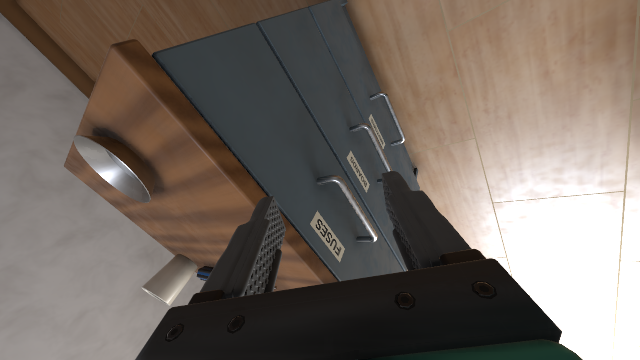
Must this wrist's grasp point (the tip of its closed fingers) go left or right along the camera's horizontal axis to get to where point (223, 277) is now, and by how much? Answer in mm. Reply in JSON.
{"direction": "left", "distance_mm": 45}

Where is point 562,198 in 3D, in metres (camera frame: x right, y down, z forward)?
(0.760, 0.058, 0.719)

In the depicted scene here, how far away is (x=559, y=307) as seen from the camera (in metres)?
1.022

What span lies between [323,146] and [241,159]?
16.0 cm

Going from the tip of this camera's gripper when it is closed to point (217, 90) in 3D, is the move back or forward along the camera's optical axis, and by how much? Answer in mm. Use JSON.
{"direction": "forward", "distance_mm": 95}

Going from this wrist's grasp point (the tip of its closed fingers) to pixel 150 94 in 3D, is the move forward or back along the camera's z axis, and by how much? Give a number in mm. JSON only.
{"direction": "forward", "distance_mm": 47}

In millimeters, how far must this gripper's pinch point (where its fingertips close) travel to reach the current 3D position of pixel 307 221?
176

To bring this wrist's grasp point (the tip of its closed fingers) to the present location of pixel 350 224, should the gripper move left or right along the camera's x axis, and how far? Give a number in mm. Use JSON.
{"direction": "right", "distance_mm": 47}

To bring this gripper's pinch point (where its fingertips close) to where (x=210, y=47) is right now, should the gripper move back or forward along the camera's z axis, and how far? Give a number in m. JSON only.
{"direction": "forward", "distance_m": 0.098}

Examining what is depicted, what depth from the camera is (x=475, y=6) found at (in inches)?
20.67

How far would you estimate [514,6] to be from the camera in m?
0.501

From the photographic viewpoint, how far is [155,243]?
1.448 metres

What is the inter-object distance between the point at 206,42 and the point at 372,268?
0.432 metres

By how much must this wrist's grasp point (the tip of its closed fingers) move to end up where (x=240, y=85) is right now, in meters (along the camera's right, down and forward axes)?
(-0.102, -0.127, 0.120)

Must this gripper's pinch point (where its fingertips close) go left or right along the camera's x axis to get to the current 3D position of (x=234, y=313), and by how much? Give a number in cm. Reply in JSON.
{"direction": "left", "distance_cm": 3.0}

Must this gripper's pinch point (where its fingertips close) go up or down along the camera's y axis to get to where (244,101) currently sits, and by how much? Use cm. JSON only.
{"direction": "up", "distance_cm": 10.9}

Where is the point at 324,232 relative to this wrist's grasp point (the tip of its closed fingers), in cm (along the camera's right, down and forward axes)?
(0.0, 6.4, 19.3)

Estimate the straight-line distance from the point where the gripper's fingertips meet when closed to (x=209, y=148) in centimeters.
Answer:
14.7

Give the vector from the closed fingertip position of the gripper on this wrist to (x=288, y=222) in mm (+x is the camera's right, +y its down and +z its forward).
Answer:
(-47, 39, 139)

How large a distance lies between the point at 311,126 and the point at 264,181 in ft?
0.448
